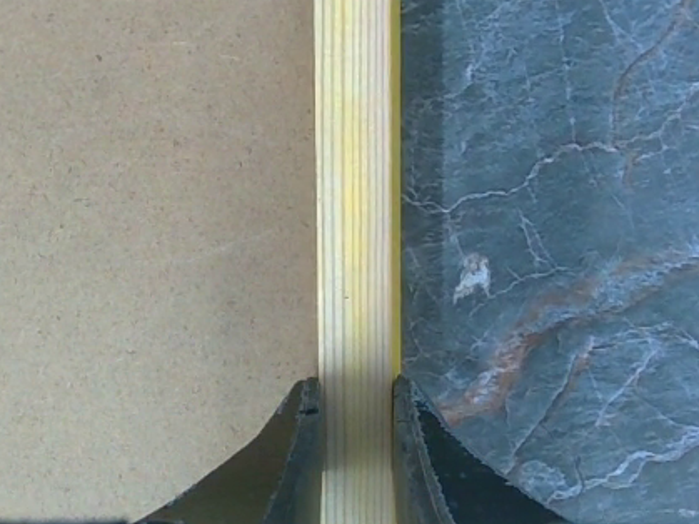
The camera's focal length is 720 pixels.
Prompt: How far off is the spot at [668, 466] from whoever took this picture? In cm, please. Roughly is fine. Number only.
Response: 15

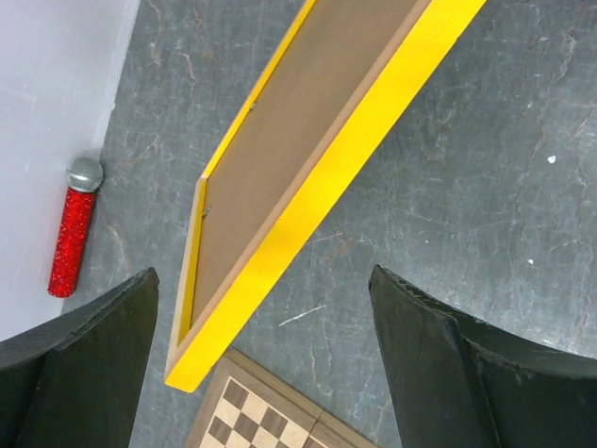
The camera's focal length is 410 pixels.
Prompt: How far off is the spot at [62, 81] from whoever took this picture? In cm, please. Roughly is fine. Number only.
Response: 53

